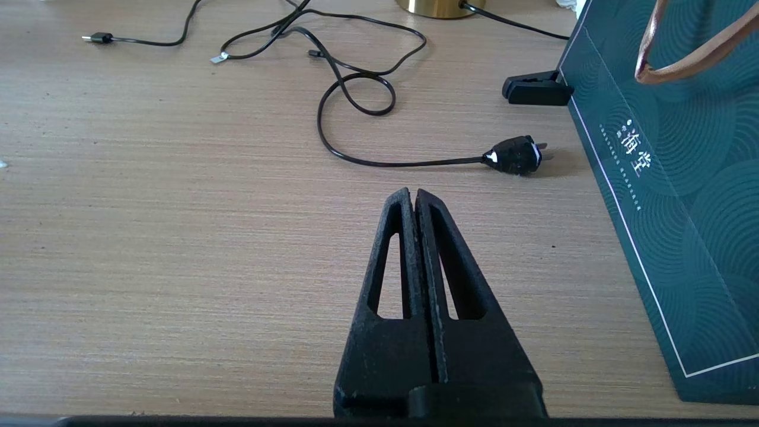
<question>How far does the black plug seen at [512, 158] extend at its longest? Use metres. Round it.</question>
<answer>0.05</answer>
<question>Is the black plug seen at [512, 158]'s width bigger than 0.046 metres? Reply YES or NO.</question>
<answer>NO</answer>
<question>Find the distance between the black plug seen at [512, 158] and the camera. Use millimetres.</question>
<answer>338</answer>
